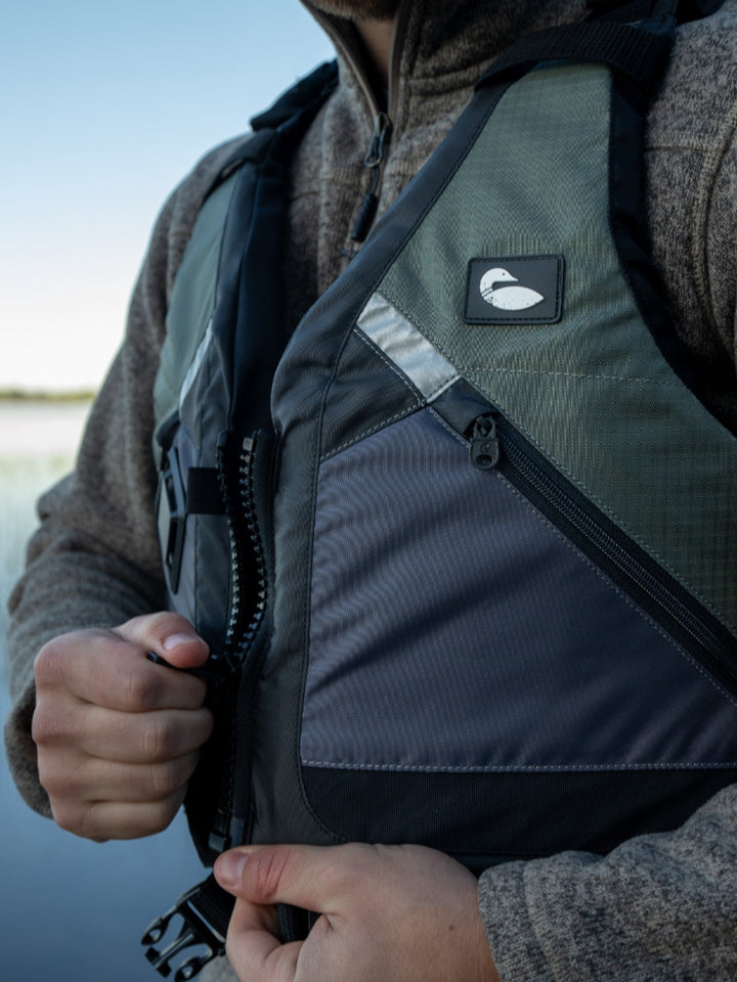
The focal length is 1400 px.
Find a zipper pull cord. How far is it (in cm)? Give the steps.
Location: (376, 176)
Edge pixels: (360, 241), (384, 113)
Size in the image = √((384 − 360)² + (241 − 113)²) = 130 px
Actual size ≈ 7.3 cm
Depth = focal length × actual size ÷ size in the image = 1400 × 7.3 ÷ 130 = 78.6 cm
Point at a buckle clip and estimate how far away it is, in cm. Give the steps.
Location: (171, 517)
Edge pixels: (170, 448), (173, 592)
Size in the image = √((173 − 170)² + (592 − 448)²) = 144 px
Actual size ≈ 8.2 cm
Depth = focal length × actual size ÷ size in the image = 1400 × 8.2 ÷ 144 = 79.7 cm
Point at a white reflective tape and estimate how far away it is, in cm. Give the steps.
Location: (406, 348)
Edge pixels: (365, 305), (445, 389)
Size in the image = √((445 − 365)² + (389 − 305)²) = 116 px
Actual size ≈ 5.4 cm
Depth = focal length × actual size ÷ size in the image = 1400 × 5.4 ÷ 116 = 65.2 cm
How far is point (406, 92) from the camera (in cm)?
77.0
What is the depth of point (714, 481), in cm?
61.8
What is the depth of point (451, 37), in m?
0.758
